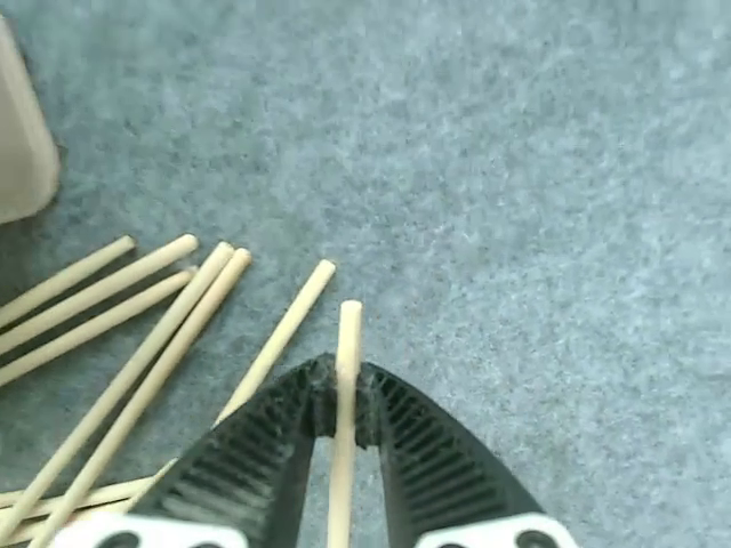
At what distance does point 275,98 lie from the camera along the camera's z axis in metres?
0.159

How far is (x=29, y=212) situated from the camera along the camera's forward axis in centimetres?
17.1

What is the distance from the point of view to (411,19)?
5.96 inches

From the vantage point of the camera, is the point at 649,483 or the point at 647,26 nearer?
the point at 647,26

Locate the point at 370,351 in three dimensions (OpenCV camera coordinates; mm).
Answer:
(-3, 26, 173)

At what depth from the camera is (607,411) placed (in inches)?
6.71

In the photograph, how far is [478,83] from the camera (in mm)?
153

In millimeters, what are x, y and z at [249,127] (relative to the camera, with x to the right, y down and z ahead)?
(-40, -46, 161)

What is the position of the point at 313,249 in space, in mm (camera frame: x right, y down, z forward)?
(-21, -8, 167)

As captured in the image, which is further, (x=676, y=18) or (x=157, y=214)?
(x=157, y=214)

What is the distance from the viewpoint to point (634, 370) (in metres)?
0.168

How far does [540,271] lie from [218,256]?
0.103 meters

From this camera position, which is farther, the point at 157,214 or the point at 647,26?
the point at 157,214

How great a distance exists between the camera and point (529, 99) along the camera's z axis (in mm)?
153

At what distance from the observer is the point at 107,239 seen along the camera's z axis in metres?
0.172

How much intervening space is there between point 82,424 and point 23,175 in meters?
0.085

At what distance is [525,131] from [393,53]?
1.81 inches

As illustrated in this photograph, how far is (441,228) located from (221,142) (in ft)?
0.245

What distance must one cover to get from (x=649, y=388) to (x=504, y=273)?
0.061m

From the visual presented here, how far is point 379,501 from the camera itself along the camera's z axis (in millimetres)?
182

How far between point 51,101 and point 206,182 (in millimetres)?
55
